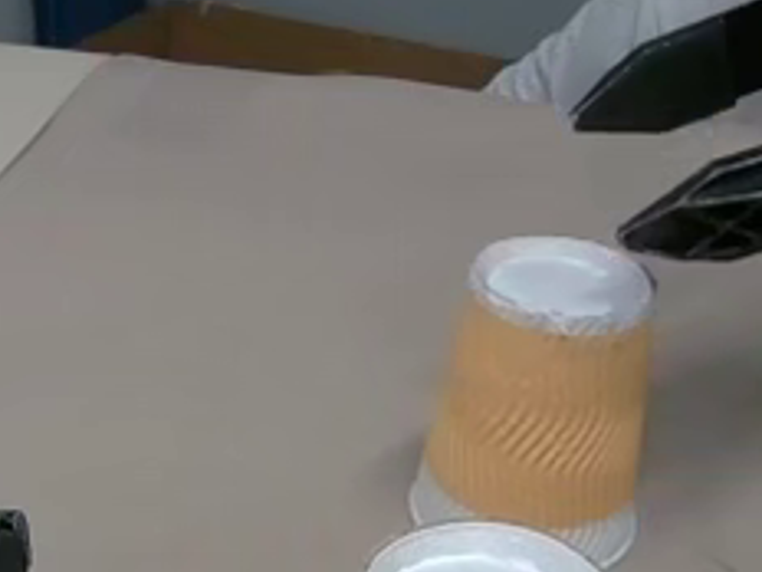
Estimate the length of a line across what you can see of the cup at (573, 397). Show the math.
Actual size ≈ 5.8 cm
Opposite edges: (451, 369), (646, 415)
Size in pixels = √((646 - 451)² + (415 - 369)²) = 200 px
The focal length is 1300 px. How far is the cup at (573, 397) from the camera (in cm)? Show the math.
Distance = focal length · actual size / size in pixels = 1300 · 5.8 / 200 = 37.7 cm
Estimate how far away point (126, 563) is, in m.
0.376
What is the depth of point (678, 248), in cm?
35.2
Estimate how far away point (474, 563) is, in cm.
26.2
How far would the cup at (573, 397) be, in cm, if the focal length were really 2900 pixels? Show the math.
Distance = focal length · actual size / size in pixels = 2900 · 5.8 / 200 = 84.1 cm
